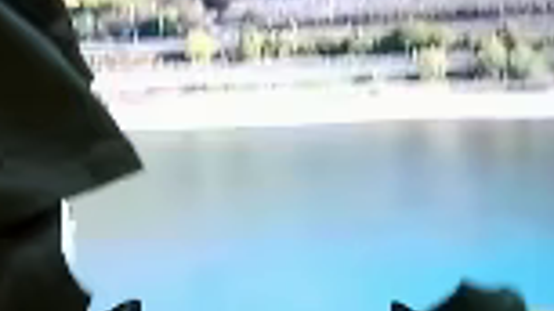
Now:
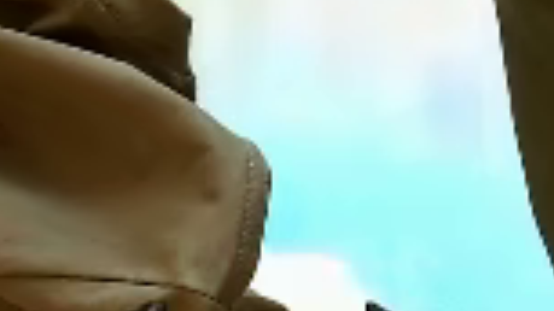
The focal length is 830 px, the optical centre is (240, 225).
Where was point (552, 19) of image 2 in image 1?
out of view
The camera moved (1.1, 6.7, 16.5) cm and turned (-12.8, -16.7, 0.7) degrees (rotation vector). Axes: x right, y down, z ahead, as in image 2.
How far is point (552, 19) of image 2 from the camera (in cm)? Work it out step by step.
Match in image 1: out of view, so can't triangulate
Estimated depth ≈ 25.0 cm
